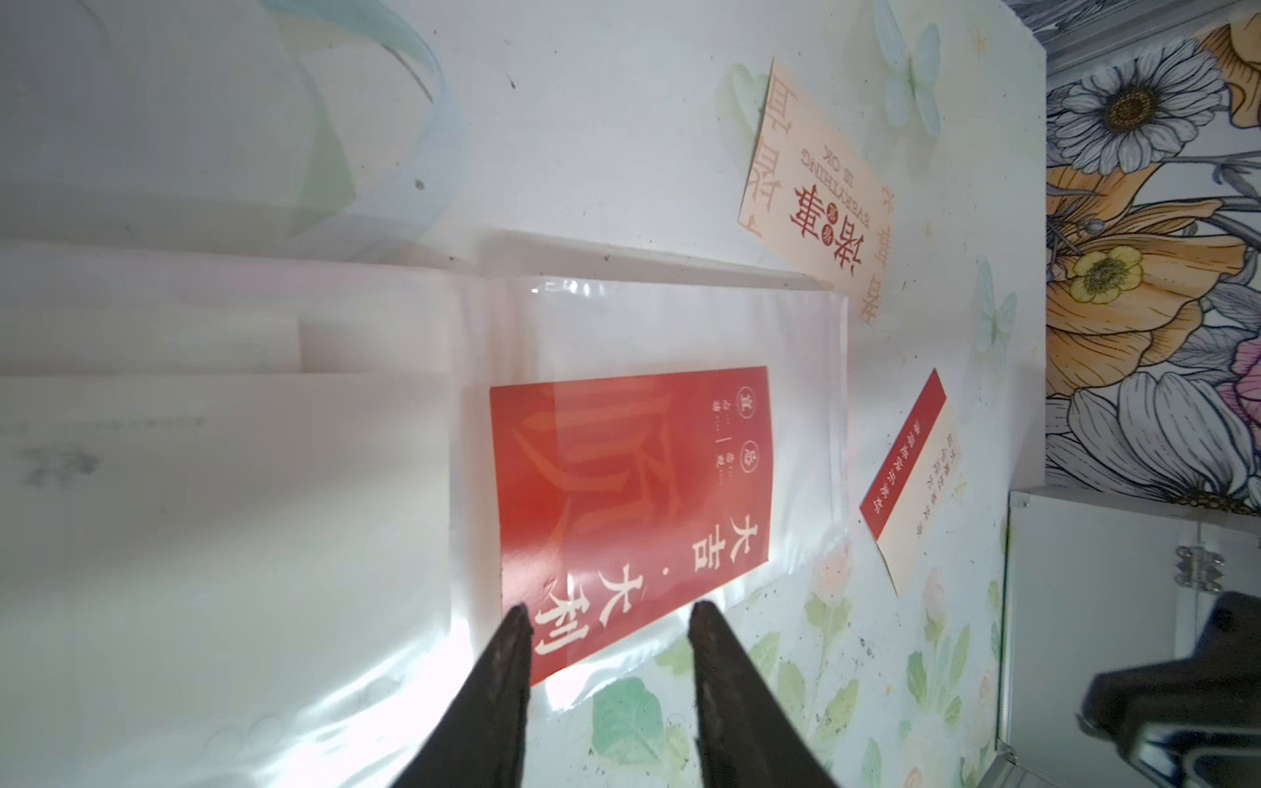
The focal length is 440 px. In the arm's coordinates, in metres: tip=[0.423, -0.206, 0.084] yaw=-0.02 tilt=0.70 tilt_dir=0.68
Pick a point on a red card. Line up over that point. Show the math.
Red card: pixel (632, 463)
Spot straight below the gripper: (523, 542)
Error right in the picture ≈ 0.045 m
Error up in the picture ≈ 0.019 m
Picture right, in the arm's axes = (cos(yaw), sin(yaw)) = (cos(-0.02), sin(-0.02)) = (1.000, -0.020)
Picture up, in the arm's axes = (-sin(yaw), cos(yaw)) = (0.020, 1.000)
Move = error right × picture right + error up × picture up = 0.045 × (1.000, -0.020) + 0.019 × (0.020, 1.000) = (0.045, 0.018) m
Goal = tip + move = (0.423, -0.206) + (0.045, 0.018) = (0.468, -0.188) m
Length of the move = √(0.045² + 0.018²) = 0.048 m
Lined up to begin with (within 0.02 m)? 0.048 ≥ 0.02, so no
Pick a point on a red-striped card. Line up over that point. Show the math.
Red-striped card: pixel (908, 490)
Spot straight below the gripper: (523, 542)
Error right in the picture ≈ 0.308 m
Error up in the picture ≈ -0.036 m, ignoring height (the point only appears above the landing spot because of the viewpoint)
Picture right, in the arm's axes = (cos(yaw), sin(yaw)) = (cos(-0.02), sin(-0.02)) = (1.000, -0.020)
Picture up, in the arm's axes = (-sin(yaw), cos(yaw)) = (0.020, 1.000)
Move = error right × picture right + error up × picture up = 0.308 × (1.000, -0.020) + (-0.036) × (0.020, 1.000) = (0.307, -0.042) m
Goal = tip + move = (0.423, -0.206) + (0.307, -0.042) = (0.730, -0.248) m
Length of the move = √(0.307² + (-0.042)²) = 0.310 m
Lined up to begin with (within 0.02 m)? 0.310 ≥ 0.02, so no
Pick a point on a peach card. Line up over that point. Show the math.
Peach card: pixel (816, 206)
Spot straight below the gripper: (523, 542)
Error right in the picture ≈ 0.191 m
Error up in the picture ≈ 0.140 m
Picture right, in the arm's axes = (cos(yaw), sin(yaw)) = (cos(-0.02), sin(-0.02)) = (1.000, -0.020)
Picture up, in the arm's axes = (-sin(yaw), cos(yaw)) = (0.020, 1.000)
Move = error right × picture right + error up × picture up = 0.191 × (1.000, -0.020) + 0.140 × (0.020, 1.000) = (0.194, 0.136) m
Goal = tip + move = (0.423, -0.206) + (0.194, 0.136) = (0.617, -0.070) m
Length of the move = √(0.194² + 0.136²) = 0.237 m
Lined up to begin with (within 0.02 m)? 0.237 ≥ 0.02, so no
